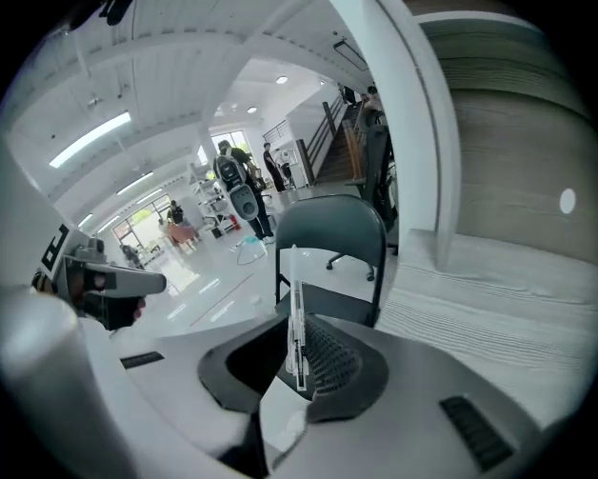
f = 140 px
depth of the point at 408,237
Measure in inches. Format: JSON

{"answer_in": 10.1}

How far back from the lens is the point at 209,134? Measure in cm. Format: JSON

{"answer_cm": 249.4}

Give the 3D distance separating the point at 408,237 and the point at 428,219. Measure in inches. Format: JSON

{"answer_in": 2.4}

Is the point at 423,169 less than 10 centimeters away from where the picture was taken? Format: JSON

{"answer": false}

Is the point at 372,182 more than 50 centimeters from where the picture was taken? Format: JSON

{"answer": true}

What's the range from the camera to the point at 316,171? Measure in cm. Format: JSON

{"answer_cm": 378.0}

